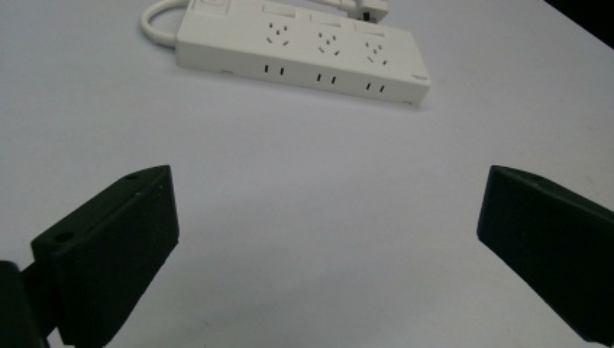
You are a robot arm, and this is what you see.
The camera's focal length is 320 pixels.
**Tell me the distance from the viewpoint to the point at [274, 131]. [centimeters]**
Estimated at 23.2 centimeters.

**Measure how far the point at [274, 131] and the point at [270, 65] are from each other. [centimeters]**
Looks like 5.8 centimeters.

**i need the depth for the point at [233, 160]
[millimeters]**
Its depth is about 209 millimeters.

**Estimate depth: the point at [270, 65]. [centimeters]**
It's about 25.1 centimeters away.

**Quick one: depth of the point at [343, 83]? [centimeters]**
About 26.6 centimeters from the camera.

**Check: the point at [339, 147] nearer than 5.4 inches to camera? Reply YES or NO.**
NO

